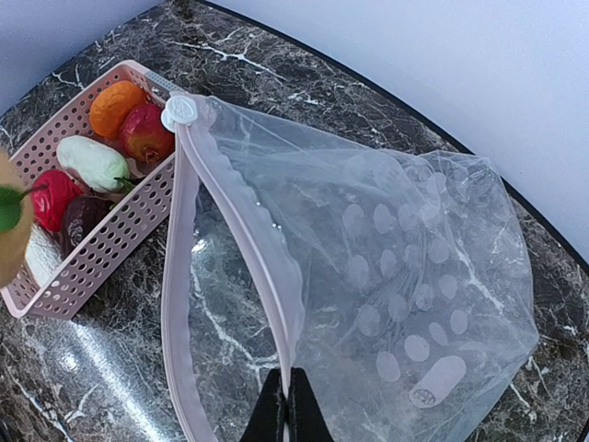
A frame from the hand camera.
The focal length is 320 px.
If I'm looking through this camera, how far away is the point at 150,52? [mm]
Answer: It's 493 millimeters away.
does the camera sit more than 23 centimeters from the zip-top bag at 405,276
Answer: yes
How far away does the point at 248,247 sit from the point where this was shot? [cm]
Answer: Around 9.9 centimeters.
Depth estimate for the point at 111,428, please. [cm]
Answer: Approximately 24.7 centimeters.
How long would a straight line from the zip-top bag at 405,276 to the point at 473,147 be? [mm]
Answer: Estimated: 232 millimeters.
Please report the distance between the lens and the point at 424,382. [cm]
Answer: Estimated at 26.0 centimeters.
